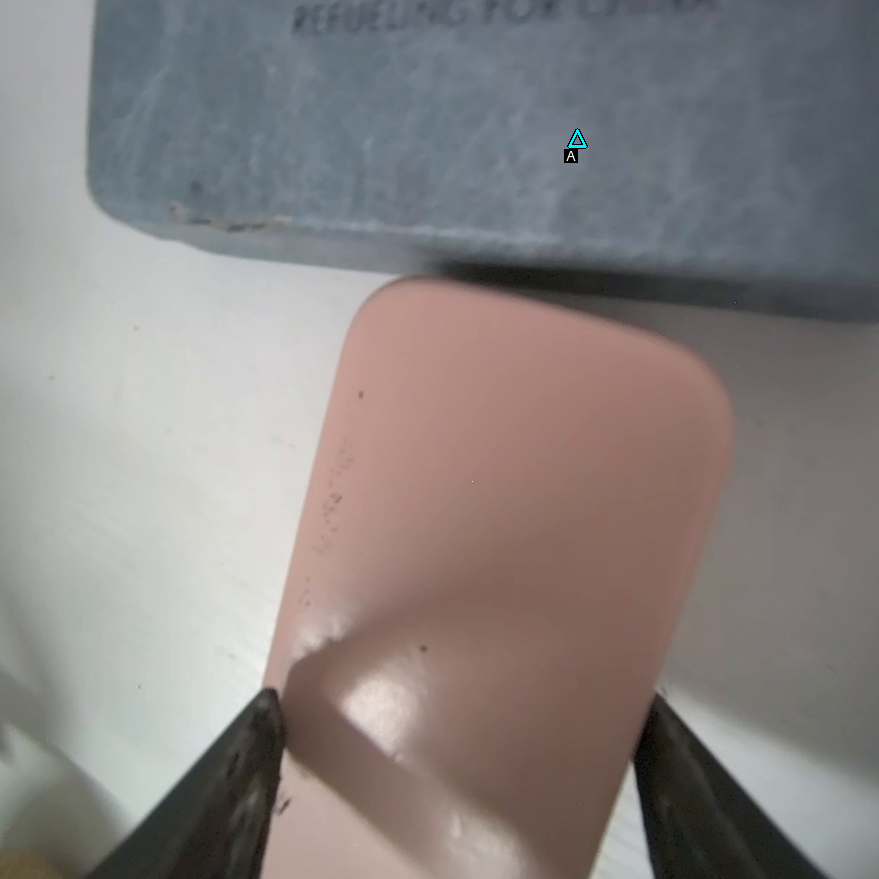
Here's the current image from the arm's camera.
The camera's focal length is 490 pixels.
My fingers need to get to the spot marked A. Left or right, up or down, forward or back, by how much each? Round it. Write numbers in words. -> One inch right, then four inches up, then one inch forward
